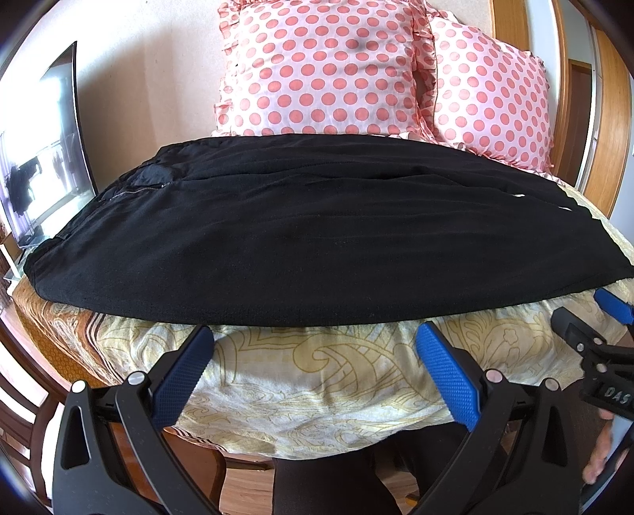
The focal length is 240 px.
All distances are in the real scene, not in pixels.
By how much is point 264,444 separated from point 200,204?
21.1cm

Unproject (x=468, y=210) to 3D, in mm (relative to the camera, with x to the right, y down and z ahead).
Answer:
(138, -44, 186)

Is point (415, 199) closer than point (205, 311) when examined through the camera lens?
No

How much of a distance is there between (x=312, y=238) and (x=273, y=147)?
0.21 metres

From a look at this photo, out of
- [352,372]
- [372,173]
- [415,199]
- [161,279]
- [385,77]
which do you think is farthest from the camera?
[385,77]

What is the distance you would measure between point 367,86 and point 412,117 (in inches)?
4.73

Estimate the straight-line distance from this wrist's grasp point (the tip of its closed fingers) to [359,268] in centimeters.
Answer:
3.8

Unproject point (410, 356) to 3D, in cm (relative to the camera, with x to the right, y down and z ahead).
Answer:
(4.5, 4.6, 10.3)

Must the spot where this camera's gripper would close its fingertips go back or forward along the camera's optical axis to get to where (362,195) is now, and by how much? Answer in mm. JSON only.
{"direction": "forward", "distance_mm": 71}

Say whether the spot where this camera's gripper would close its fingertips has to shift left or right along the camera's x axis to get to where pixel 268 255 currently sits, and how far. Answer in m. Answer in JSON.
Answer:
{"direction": "left", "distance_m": 0.027}

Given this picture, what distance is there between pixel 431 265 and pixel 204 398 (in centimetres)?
15.1

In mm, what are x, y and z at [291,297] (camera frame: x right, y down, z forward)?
(-12, 18, 117)

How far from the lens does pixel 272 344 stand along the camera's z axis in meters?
0.11

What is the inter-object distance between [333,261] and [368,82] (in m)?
0.46

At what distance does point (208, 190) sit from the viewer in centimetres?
22.1

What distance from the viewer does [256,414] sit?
0.11 m

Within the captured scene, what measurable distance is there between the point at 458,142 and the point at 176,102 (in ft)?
2.46

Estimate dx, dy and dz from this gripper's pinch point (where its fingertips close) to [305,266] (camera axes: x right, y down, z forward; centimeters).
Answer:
(-0.5, -3.1, 0.2)

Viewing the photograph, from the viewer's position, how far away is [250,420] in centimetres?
12.0

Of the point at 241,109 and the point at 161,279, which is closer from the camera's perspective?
the point at 161,279

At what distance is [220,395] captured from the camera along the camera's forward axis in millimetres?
103

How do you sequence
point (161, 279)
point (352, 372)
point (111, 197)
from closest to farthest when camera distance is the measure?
point (352, 372) → point (161, 279) → point (111, 197)

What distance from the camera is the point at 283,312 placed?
110 millimetres

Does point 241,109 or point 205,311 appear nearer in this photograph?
point 205,311

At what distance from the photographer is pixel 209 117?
54.7cm

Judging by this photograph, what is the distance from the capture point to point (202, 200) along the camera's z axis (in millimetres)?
203

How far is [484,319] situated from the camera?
103mm
